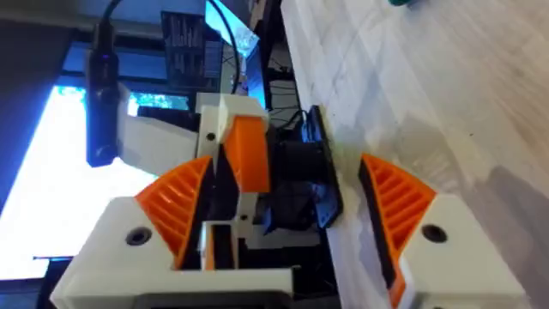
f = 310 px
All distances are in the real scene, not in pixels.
Measured point to point, the spot at pixel (534,22) and the spot at pixel (261,144) are nineteen centimetres apart.
The camera is separated from the spot at pixel (244,287) by nine centimetres.
In this image, the depth of the spot at pixel (502,139) is roughly twenty-one centimetres.
